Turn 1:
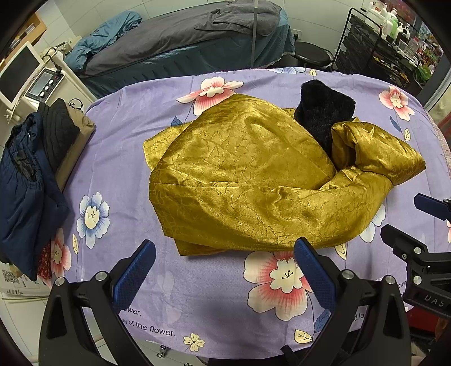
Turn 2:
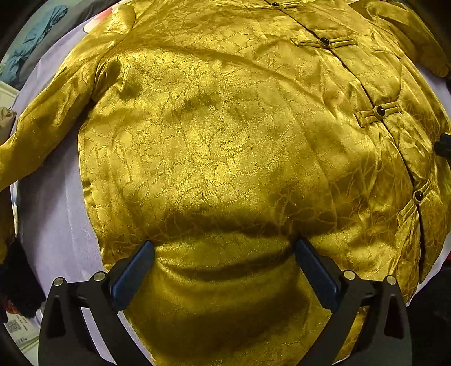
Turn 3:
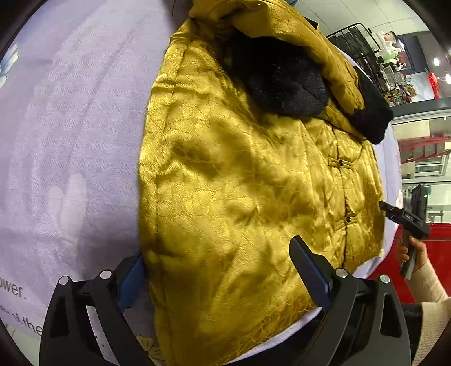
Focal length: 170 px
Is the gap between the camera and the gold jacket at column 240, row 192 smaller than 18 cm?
Yes
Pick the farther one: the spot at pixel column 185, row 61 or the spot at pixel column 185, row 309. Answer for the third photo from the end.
spot at pixel column 185, row 61
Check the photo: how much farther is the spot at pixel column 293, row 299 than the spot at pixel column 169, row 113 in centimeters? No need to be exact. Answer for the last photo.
4
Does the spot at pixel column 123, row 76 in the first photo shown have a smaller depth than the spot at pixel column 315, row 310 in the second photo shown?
No
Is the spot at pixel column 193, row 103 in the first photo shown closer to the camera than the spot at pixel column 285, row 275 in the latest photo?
No
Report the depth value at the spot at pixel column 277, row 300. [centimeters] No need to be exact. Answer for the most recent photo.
13
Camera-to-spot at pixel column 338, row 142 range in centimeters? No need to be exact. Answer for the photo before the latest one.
10
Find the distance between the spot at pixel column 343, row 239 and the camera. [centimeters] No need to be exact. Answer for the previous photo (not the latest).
10
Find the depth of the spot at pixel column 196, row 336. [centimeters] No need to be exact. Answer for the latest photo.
8
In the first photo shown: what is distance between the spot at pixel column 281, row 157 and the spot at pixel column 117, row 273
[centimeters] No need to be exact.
21
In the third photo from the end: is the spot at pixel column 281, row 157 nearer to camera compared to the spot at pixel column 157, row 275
Yes
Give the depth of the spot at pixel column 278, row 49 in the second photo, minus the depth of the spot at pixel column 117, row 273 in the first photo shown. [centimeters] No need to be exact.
4
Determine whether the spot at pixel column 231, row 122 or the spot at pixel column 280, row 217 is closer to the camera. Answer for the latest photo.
spot at pixel column 231, row 122
